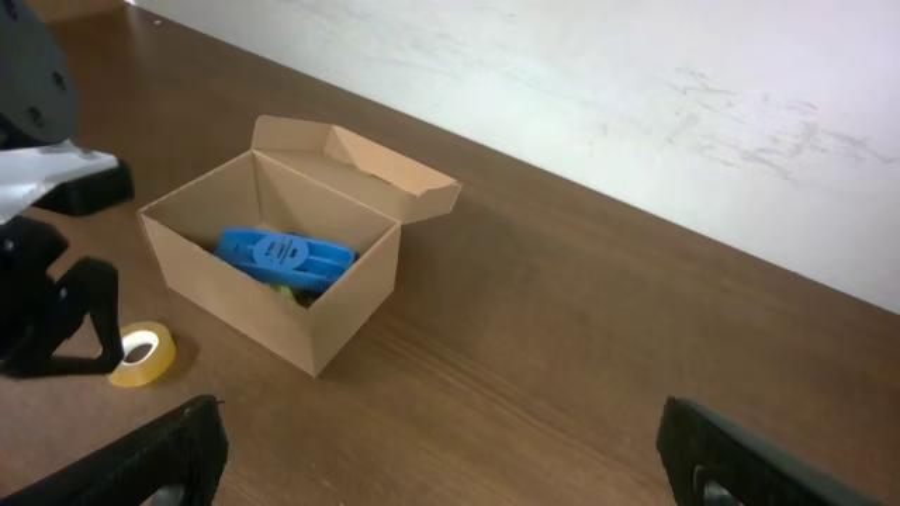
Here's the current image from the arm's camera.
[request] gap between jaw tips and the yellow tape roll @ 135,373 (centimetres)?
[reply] 39.8 cm
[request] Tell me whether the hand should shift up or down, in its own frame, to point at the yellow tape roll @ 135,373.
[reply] down
